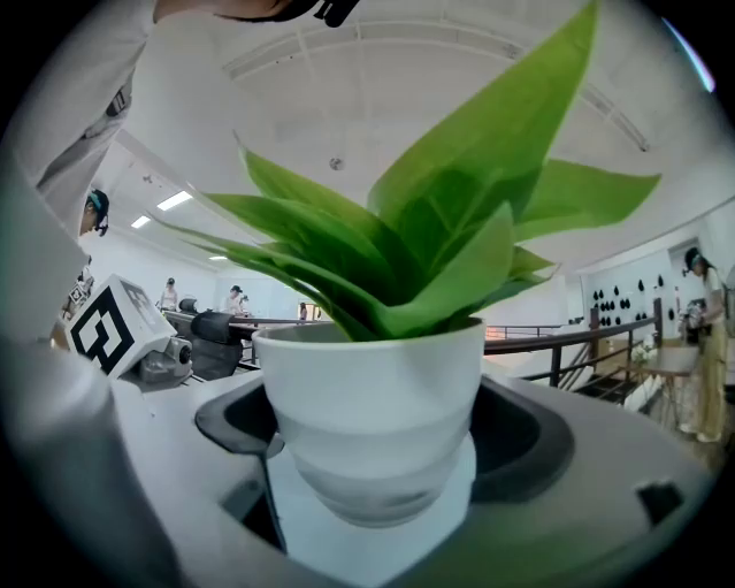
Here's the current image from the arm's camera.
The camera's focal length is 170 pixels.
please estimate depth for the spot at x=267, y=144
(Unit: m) 1.76 m
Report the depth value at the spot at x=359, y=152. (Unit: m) 2.27 m
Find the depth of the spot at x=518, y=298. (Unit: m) 4.08 m
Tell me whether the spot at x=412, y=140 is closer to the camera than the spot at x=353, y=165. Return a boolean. true
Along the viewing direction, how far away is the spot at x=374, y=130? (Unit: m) 1.85 m
